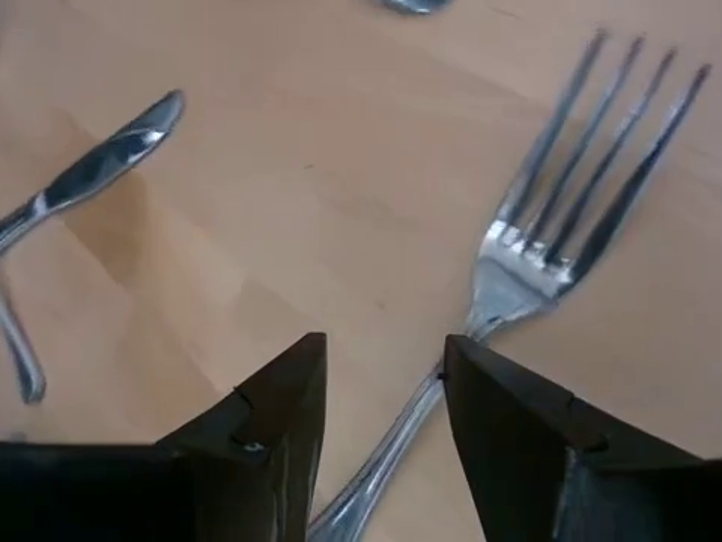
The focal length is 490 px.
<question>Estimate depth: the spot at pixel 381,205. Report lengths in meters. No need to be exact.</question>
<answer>0.15 m.</answer>
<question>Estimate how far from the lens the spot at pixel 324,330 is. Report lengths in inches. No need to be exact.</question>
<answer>6 in.</answer>
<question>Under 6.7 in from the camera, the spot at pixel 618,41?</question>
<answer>Yes.</answer>
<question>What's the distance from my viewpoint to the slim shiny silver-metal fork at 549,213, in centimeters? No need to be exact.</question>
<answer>13 cm.</answer>
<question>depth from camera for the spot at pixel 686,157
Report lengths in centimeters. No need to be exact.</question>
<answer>12 cm.</answer>
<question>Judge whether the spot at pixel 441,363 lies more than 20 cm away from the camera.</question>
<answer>No.</answer>
